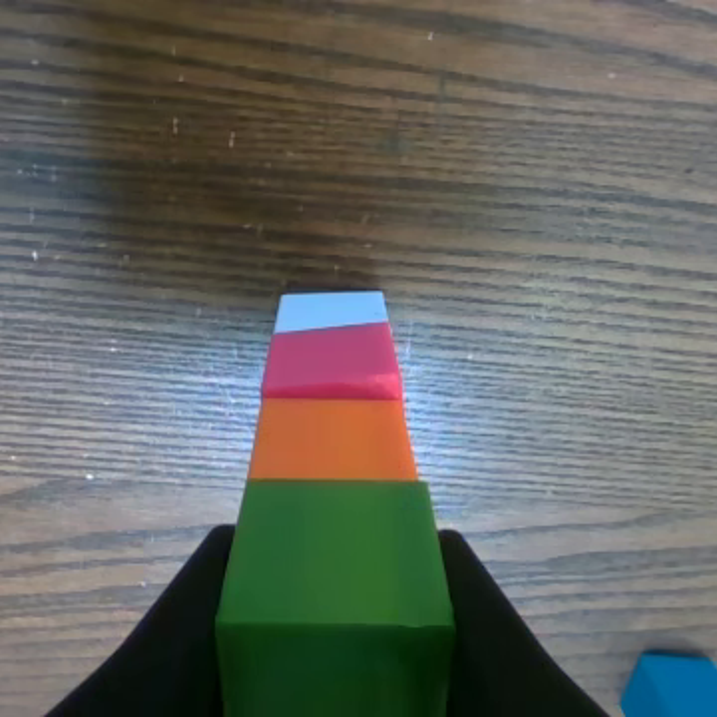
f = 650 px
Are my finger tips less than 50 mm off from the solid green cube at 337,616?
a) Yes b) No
a
